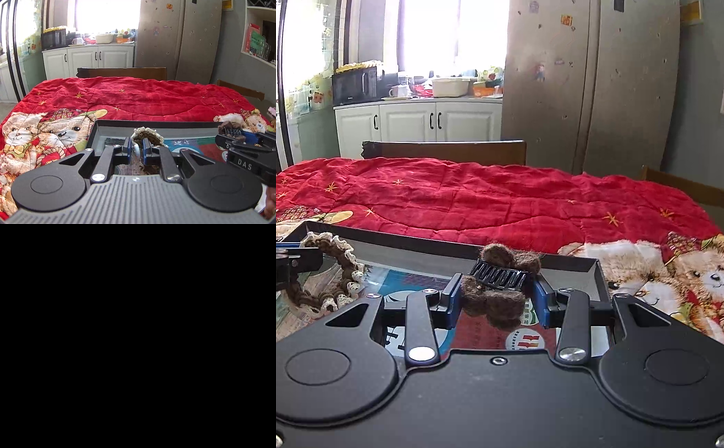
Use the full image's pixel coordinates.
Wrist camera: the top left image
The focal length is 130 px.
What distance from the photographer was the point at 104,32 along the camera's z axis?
163.0cm

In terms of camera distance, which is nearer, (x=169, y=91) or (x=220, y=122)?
(x=220, y=122)

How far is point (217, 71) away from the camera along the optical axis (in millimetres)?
1255

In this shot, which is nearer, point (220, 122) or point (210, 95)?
point (220, 122)

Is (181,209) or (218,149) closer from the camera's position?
(181,209)

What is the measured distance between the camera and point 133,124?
0.23m

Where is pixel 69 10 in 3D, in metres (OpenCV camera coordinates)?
(-1.063, -1.573, 1.367)

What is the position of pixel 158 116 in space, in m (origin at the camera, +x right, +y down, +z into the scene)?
(0.052, 0.016, 0.308)

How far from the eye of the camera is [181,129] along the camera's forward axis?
238 mm

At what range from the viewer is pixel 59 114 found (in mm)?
283

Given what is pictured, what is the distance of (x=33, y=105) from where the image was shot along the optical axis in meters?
0.30

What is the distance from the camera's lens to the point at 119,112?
0.31m

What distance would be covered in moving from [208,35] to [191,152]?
1.48m

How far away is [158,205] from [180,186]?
0.053 feet

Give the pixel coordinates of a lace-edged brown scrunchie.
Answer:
(146, 136)

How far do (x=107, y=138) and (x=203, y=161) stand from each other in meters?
0.18

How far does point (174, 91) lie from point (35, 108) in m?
0.46

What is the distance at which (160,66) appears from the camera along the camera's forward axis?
1.26m
